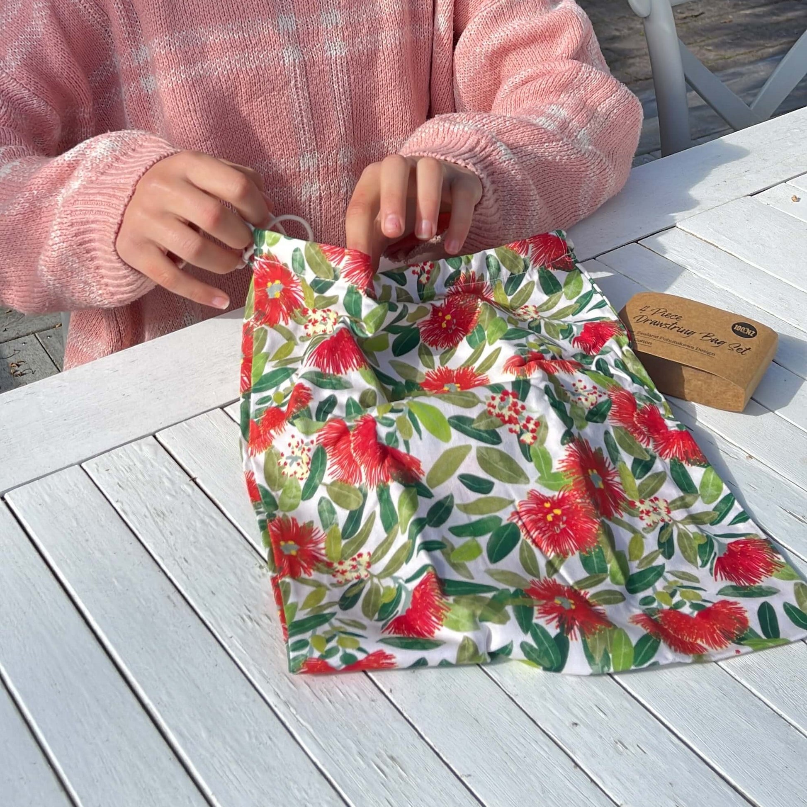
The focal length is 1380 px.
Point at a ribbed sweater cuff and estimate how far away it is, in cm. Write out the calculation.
Location: (110, 215)
Endpoints: (102, 304), (129, 132)
Apparent span = √((129 - 102)² + (304 - 132)²) = 174 px
True span ≈ 10.5 cm
Depth = focal length · true span / apparent span = 1380 · 10.5 / 174 = 83.3 cm
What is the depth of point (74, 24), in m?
0.928
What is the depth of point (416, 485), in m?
0.689
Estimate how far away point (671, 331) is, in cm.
81.2
